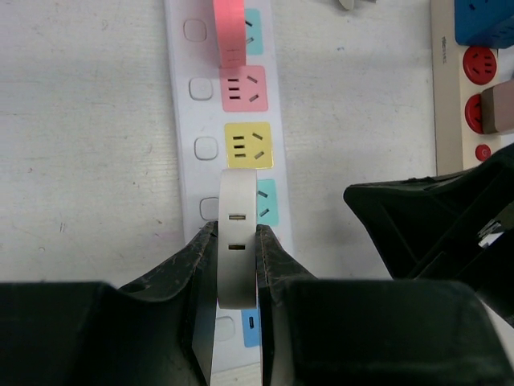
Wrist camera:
A vertical line starts at the photo's centre and slides sideways. To reach a side edge without ever crossing the beige power strip at x=459, y=146, which way should it slide, left or right?

Left.

Is a left pan the correct fix for the beige power strip at x=459, y=146 being off-centre?

No.

